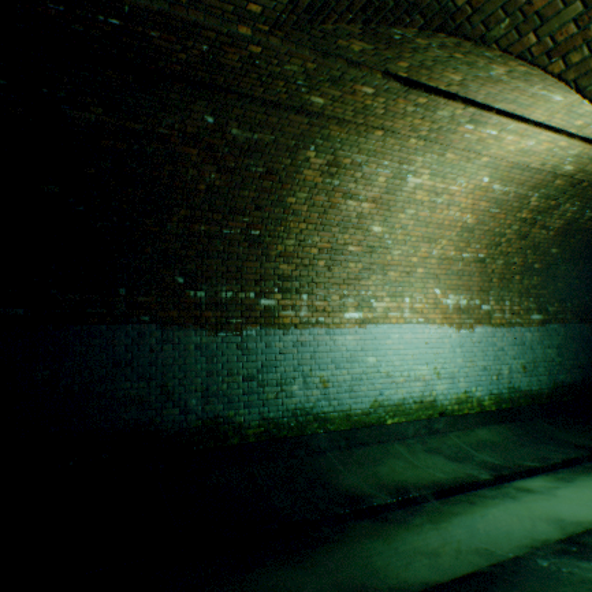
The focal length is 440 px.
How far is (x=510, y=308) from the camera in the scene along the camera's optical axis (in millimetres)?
9695

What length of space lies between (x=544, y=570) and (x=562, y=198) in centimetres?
742

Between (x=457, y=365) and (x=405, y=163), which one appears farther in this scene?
(x=457, y=365)

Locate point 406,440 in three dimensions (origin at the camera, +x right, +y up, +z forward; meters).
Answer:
(1.74, -2.33, 7.38)

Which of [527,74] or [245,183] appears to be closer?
[527,74]

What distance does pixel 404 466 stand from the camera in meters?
6.66

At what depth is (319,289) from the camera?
7131 millimetres

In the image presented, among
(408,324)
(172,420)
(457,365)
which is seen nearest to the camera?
(172,420)

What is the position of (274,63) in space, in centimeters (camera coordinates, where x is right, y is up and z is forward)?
(-23, 233, 429)

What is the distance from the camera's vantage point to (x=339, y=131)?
5849 mm

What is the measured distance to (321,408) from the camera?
6900 mm

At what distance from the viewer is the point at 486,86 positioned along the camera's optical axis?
5.15 m

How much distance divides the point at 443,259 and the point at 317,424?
3994 mm

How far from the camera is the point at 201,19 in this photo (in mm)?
3652

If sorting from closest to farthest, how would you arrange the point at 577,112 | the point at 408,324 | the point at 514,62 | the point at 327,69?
the point at 514,62, the point at 327,69, the point at 577,112, the point at 408,324

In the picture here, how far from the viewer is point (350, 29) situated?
393 centimetres

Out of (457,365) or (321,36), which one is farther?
(457,365)

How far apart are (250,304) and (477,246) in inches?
195

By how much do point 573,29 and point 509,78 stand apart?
5.62ft

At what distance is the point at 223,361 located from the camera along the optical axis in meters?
6.13

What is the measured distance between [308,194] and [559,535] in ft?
16.1

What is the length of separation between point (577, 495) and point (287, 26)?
6440mm

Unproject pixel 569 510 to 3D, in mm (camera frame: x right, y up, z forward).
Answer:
(3064, -2430, 5442)
